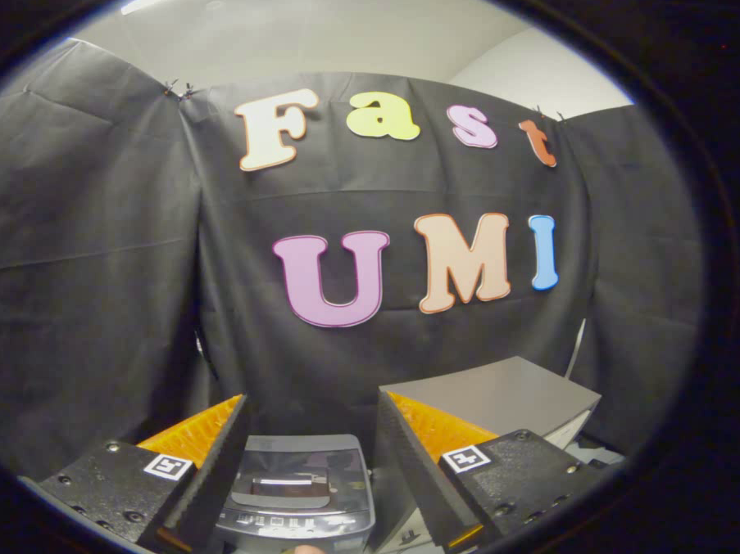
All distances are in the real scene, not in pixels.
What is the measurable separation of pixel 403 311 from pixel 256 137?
0.507 m

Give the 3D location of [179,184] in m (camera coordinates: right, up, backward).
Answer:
(-0.407, 0.247, -0.451)

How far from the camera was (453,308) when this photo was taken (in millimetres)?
556

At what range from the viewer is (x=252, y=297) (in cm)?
50.0

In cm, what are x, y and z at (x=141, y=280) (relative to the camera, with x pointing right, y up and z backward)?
(-45.1, -0.1, -39.4)

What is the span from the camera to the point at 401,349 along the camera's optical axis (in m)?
0.549

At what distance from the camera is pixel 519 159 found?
0.575m

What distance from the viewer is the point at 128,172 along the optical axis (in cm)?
36.5

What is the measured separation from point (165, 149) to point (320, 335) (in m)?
0.605

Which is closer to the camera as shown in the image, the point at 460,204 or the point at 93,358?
the point at 93,358

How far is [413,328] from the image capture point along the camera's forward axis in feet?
1.776

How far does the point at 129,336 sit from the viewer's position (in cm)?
34.7

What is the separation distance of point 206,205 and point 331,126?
325 millimetres

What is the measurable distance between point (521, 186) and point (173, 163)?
84.0cm

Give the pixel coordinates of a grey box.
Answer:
(492, 398)

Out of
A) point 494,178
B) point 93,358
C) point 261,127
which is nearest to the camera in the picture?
point 93,358

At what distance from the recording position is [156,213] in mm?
415

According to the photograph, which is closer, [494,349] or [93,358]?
[93,358]

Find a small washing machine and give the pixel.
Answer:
[300, 497]
